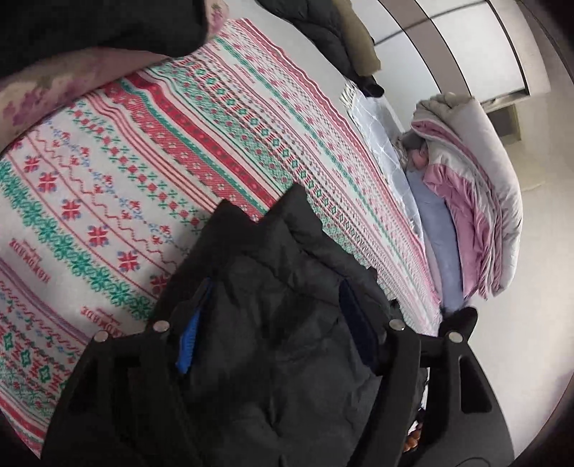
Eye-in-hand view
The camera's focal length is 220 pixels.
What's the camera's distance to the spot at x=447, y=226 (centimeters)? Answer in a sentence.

In camera coordinates, the spot at x=447, y=226 has a depth of 61.7 cm.

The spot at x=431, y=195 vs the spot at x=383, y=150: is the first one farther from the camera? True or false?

True.

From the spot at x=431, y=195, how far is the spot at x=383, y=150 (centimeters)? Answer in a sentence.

As the crow flies, the spot at x=431, y=195 to the spot at x=383, y=150 is 26.2 cm.

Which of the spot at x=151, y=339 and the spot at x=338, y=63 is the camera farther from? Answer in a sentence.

In this photo, of the spot at x=151, y=339 and the spot at x=338, y=63, the more distant one is the spot at x=338, y=63.

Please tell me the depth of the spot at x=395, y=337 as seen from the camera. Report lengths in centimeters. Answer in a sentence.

The spot at x=395, y=337 appears at a camera distance of 6.7 cm.

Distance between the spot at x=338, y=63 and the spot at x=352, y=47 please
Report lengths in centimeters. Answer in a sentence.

Taking depth into account, the spot at x=338, y=63 and the spot at x=352, y=47 are 10.8 cm apart.

